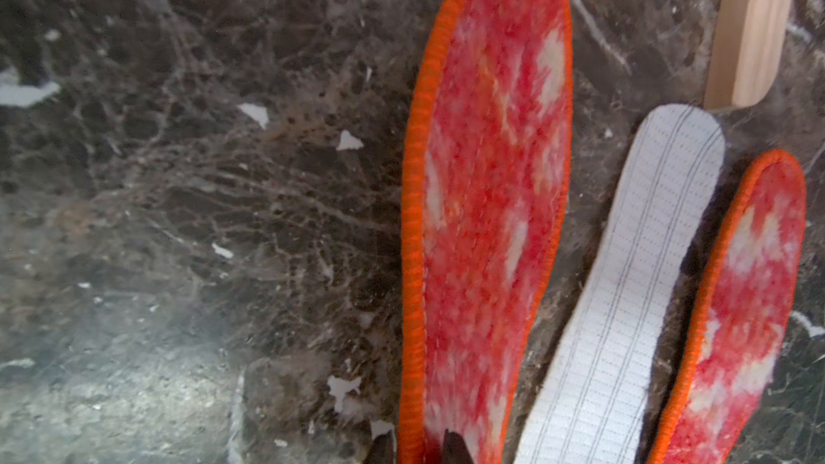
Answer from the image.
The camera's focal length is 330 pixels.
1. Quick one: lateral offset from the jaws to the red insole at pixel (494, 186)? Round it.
Right by 1in
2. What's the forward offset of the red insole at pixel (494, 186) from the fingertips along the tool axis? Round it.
2in
